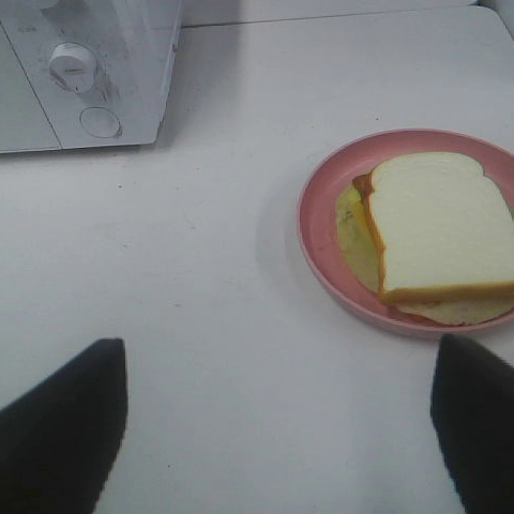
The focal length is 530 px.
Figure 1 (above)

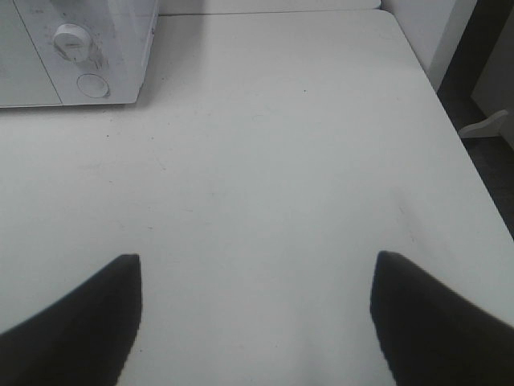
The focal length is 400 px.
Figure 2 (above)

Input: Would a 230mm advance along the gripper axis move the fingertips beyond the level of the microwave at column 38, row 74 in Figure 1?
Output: nope
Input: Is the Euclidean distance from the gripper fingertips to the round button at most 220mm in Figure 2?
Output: nope
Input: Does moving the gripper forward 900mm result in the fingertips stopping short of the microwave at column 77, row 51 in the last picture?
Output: nope
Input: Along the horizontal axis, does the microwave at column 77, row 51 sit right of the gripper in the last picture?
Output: nope
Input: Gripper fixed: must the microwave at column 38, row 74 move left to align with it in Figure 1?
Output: nope
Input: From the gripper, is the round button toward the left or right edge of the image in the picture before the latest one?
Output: left
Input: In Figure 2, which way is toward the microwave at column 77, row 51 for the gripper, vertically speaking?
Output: up
